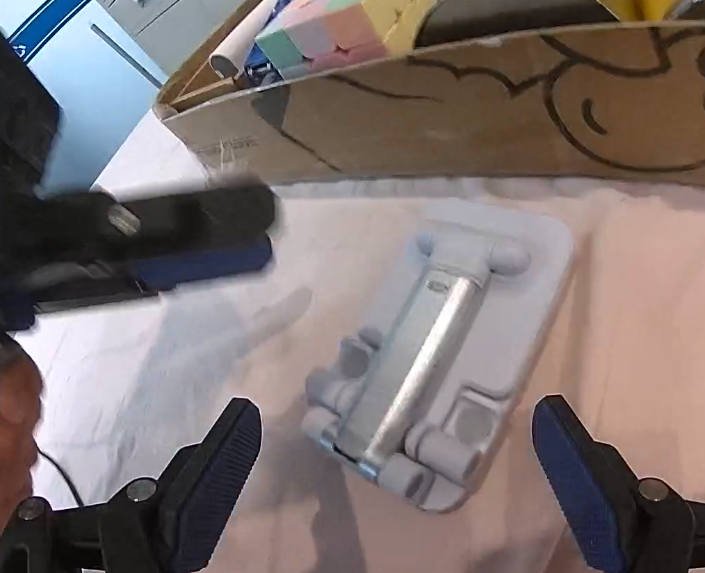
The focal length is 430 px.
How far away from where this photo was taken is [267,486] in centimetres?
15.2

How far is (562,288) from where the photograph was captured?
128 mm

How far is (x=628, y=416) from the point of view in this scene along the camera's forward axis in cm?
9.8

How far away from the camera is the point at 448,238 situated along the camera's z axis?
0.153 meters

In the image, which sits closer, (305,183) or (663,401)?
(663,401)

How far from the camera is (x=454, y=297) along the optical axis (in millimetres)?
139

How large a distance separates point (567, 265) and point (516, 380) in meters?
0.042

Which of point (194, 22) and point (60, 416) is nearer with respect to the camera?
point (60, 416)

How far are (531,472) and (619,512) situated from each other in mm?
52

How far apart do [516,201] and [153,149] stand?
0.434m

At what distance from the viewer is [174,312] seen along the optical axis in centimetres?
24.7

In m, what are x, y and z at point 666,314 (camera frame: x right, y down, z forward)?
(0.093, 0.009, 0.103)

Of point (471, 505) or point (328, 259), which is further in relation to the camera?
point (328, 259)

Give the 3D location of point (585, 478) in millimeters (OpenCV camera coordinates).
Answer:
(45, 38, 69)

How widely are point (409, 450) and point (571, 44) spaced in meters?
0.135

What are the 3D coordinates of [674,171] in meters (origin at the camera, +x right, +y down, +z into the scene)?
(0.115, -0.042, 0.118)

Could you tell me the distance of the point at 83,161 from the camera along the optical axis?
1.333 meters

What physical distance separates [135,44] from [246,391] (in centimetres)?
144.0

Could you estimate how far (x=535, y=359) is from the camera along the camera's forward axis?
12.3 centimetres

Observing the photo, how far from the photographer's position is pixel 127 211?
11.9cm

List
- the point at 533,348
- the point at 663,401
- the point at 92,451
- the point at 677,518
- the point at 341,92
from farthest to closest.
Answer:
the point at 92,451
the point at 341,92
the point at 533,348
the point at 663,401
the point at 677,518

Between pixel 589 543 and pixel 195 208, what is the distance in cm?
13.9

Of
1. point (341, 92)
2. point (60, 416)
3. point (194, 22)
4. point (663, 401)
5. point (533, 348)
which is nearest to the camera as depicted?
point (663, 401)
